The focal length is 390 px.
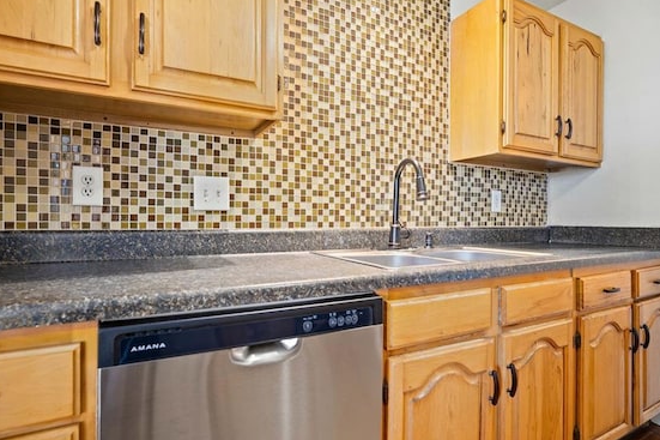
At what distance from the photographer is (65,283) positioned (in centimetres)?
81

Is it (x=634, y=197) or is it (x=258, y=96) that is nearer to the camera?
(x=258, y=96)

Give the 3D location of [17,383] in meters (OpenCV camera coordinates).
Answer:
(-0.52, 0.27, 0.63)

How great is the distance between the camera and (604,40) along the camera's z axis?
2272 millimetres

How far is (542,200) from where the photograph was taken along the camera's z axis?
2474 mm

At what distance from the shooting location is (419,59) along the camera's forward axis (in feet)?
6.37

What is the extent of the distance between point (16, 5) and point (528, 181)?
2479mm

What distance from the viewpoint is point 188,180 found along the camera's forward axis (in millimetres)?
1370

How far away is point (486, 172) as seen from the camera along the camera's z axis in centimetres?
221

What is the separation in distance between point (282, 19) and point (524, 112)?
1.29 metres

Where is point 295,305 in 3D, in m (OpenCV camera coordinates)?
(-0.08, 0.19, 0.89)

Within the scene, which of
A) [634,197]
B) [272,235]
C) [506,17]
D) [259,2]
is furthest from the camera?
[634,197]

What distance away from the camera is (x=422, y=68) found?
1949 mm

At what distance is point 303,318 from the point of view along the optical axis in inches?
34.9

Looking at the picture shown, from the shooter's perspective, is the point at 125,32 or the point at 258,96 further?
the point at 258,96

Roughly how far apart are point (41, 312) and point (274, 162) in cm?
101

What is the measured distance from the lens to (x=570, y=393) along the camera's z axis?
150 centimetres

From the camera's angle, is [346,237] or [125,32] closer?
[125,32]

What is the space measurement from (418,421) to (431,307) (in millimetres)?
316

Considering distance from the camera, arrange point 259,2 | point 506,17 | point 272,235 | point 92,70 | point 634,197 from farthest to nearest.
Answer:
point 634,197, point 506,17, point 272,235, point 259,2, point 92,70

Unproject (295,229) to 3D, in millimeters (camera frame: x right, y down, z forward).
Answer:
(-143, 39, 1571)

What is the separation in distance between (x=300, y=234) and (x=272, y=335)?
0.74m

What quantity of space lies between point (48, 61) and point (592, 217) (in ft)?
8.57
